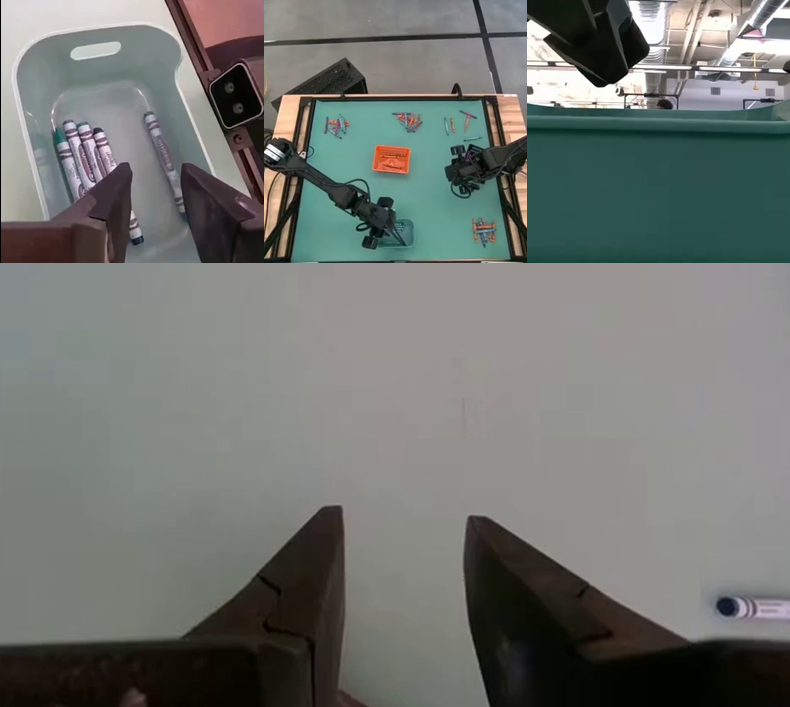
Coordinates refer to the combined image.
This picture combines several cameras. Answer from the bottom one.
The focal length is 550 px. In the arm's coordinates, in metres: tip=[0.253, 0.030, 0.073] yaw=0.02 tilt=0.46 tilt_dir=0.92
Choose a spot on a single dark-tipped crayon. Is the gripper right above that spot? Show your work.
Single dark-tipped crayon: pixel (787, 609)
Where the gripper would land: (310, 499)
Error right in the picture ≈ 0.227 m
Error up in the picture ≈ -0.058 m
Picture right, in the arm's axes = (cos(yaw), sin(yaw)) = (cos(0.02), sin(0.02)) = (1.000, 0.020)
Picture up, in the arm's axes = (-sin(yaw), cos(yaw)) = (-0.020, 1.000)
Move = error right * picture right + error up * picture up = 0.227 * (1.000, 0.020) + (-0.058) * (-0.020, 1.000) = (0.228, -0.053) m
Target = tip + move = (0.253, 0.030) + (0.228, -0.053) = (0.481, -0.023) m
Length of the move = sqrt(0.228^2 + (-0.053)^2) = 0.234 m
Lined up (within 0.02 m)? 0.234 >= 0.02, so no
